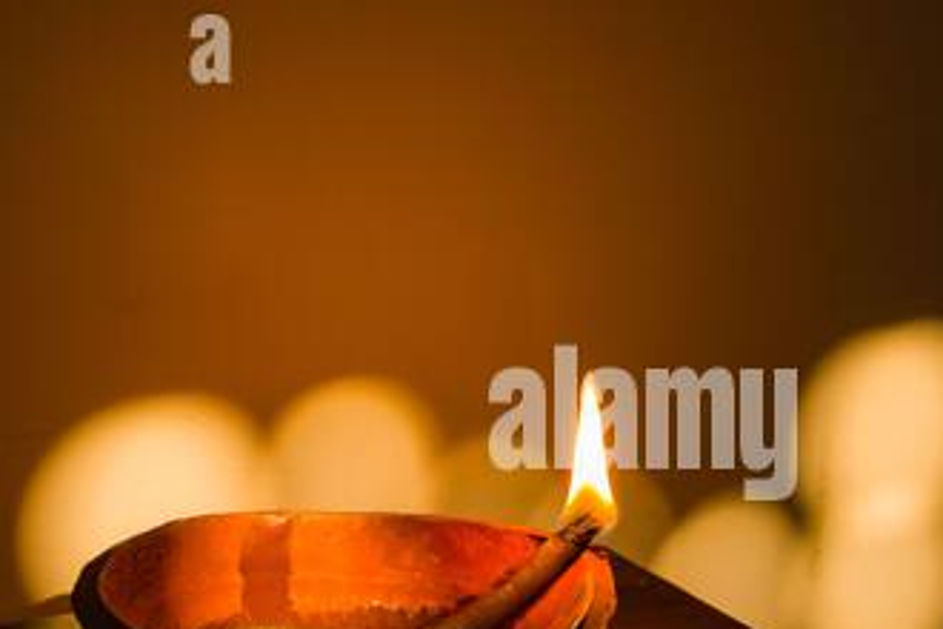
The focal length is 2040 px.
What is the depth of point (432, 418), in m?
0.393
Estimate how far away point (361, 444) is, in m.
0.388
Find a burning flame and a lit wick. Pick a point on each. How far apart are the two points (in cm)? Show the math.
Burning flame: at (590, 464), depth ≈ 28.9 cm
Lit wick: at (487, 604), depth ≈ 27.9 cm
Gap across the image ≈ 2.4 cm
Depth gap = 28.9 − 27.9 = 1.0 cm
Distance = √(gap across the image² + depth gap²) = √(2.4² + 1.0²) = 2.6 cm
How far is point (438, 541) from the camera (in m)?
0.297
